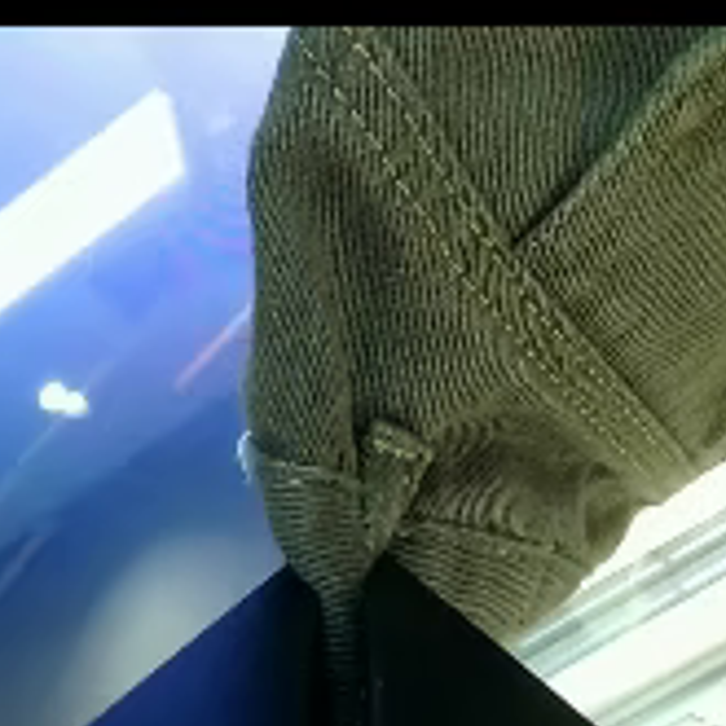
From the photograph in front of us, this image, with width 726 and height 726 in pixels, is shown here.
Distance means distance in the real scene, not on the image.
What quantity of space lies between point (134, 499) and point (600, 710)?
250mm

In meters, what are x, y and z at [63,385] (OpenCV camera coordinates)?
(-0.076, 0.006, 0.267)

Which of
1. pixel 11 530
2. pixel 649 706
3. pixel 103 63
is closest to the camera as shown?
pixel 103 63

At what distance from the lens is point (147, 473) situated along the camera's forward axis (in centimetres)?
29.5

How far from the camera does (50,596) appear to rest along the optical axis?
32.1cm

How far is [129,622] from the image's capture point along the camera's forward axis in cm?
33.9

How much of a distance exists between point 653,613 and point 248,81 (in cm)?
27.8

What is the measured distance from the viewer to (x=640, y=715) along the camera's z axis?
461 millimetres

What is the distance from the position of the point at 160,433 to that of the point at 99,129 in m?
0.093

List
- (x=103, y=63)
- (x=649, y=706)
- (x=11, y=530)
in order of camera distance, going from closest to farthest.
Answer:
(x=103, y=63), (x=11, y=530), (x=649, y=706)

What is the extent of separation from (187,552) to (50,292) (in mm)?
108

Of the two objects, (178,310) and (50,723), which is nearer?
(178,310)

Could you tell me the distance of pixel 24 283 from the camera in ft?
0.800

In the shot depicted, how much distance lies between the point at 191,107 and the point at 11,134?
0.038m

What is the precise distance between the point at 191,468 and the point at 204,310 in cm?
5.7

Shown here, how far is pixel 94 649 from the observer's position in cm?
34.4

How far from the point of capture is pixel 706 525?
37.9 cm

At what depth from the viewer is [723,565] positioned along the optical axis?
0.399 m

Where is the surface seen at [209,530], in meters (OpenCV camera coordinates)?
(-0.047, 0.051, 0.318)

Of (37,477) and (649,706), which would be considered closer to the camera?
(37,477)

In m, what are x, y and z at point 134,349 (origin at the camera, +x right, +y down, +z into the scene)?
(-0.057, -0.003, 0.265)

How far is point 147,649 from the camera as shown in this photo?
35.1 cm
